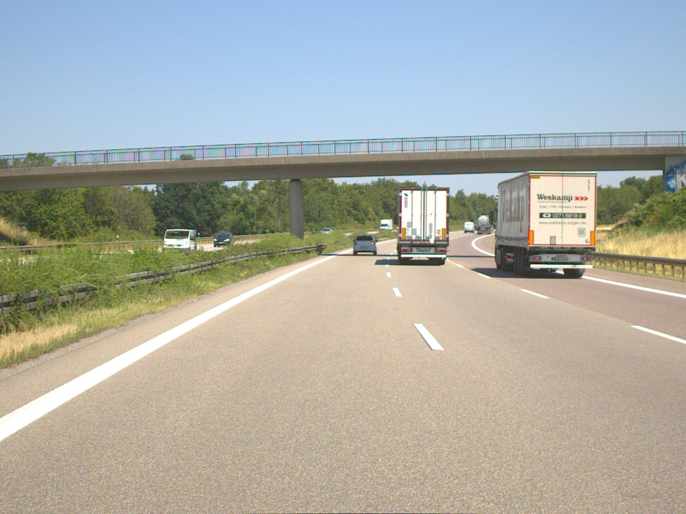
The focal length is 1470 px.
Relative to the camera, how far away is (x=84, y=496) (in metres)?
8.55

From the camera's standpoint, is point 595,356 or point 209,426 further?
point 595,356

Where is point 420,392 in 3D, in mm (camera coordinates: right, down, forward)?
(755, 1305, 14267)

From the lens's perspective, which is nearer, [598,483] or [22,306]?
[598,483]

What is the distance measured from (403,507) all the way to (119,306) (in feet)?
67.0

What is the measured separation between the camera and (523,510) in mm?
8161

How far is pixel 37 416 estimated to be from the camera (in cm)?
1242

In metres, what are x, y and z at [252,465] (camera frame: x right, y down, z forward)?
(-0.60, 1.38, 9.79)

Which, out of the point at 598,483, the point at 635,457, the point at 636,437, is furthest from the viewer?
the point at 636,437

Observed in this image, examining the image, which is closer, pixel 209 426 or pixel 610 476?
pixel 610 476

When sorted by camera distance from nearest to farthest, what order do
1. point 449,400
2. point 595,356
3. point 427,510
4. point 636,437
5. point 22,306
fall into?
point 427,510 < point 636,437 < point 449,400 < point 595,356 < point 22,306

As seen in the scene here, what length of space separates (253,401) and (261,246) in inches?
2133

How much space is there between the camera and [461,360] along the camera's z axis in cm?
1778

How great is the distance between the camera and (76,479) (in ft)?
29.7

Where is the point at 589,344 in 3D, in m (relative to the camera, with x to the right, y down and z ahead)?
(3.48, 1.22, 20.67)

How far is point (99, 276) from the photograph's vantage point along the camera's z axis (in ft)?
91.7

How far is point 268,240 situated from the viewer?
2778 inches

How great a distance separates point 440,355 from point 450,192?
5650cm

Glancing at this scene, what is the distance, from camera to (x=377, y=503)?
327 inches

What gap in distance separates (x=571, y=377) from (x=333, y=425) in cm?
487

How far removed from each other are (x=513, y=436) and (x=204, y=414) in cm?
272

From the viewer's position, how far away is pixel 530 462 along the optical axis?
9867 millimetres

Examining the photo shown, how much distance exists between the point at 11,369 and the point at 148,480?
825 cm
